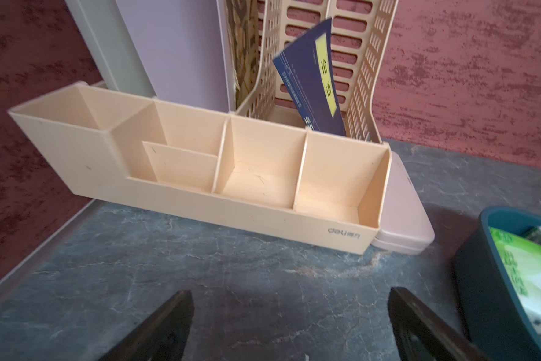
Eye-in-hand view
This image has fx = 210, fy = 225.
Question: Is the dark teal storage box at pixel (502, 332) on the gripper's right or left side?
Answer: To grasp the dark teal storage box at pixel (502, 332), the jaws have to slide right.

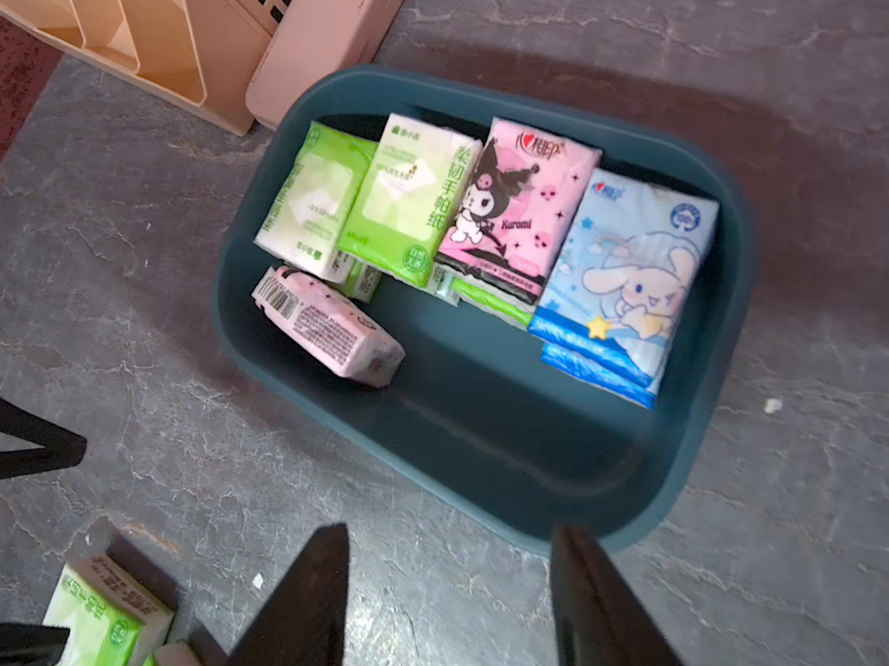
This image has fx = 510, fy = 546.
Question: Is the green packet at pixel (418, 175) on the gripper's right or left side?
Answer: To grasp the green packet at pixel (418, 175), the jaws have to slide left.

